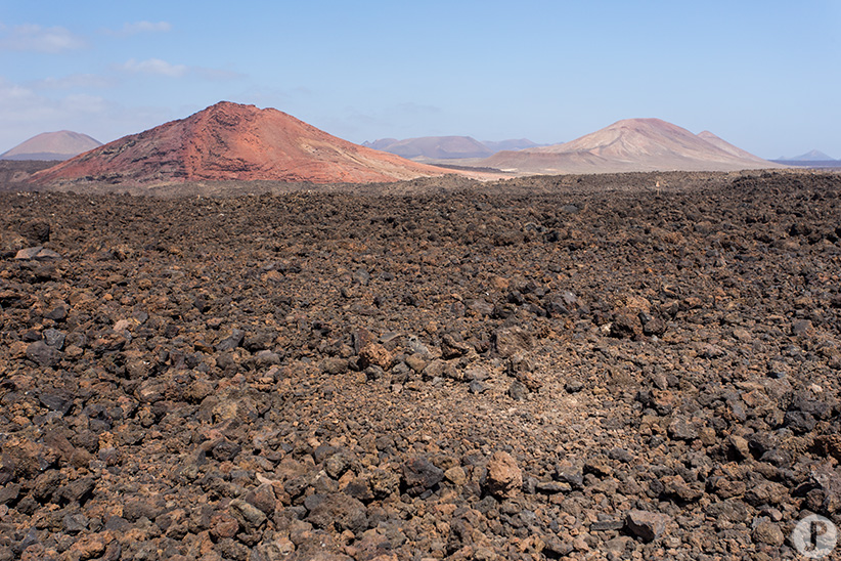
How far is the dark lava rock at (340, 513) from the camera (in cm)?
331.2
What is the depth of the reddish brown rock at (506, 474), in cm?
350.2
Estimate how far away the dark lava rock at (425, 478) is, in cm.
356.1
